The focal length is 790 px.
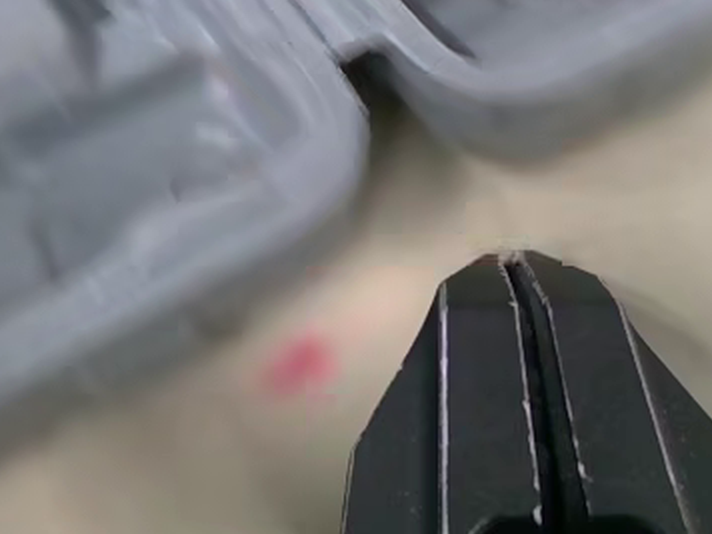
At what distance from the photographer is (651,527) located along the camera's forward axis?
0.184ft

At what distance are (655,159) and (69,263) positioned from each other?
0.078 meters

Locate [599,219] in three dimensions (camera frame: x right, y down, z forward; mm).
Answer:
(33, -7, 103)

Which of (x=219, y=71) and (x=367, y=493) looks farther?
(x=219, y=71)

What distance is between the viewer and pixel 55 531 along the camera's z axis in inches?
3.56

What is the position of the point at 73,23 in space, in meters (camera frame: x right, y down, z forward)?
(-0.038, -0.033, 0.110)

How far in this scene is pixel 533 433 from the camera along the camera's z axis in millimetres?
65

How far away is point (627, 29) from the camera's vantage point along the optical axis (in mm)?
103

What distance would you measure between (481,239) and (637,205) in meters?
0.022

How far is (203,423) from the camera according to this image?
0.095 metres

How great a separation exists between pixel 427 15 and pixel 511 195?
0.028 metres

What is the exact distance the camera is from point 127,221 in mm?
98

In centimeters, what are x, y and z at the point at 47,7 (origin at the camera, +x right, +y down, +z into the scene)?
(-4.2, -3.6, 11.1)

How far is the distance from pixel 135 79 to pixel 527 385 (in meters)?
0.067

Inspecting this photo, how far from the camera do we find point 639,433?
0.206 feet

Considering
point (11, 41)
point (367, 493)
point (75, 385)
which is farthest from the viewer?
point (11, 41)

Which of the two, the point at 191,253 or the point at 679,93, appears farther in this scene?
the point at 679,93

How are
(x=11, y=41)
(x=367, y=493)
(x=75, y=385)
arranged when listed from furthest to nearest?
1. (x=11, y=41)
2. (x=75, y=385)
3. (x=367, y=493)

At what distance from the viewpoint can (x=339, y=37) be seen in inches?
3.95

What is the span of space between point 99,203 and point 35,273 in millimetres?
11

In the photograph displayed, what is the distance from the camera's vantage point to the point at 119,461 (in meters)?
0.093

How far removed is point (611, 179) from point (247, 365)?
2.15 inches

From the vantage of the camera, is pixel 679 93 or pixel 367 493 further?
pixel 679 93
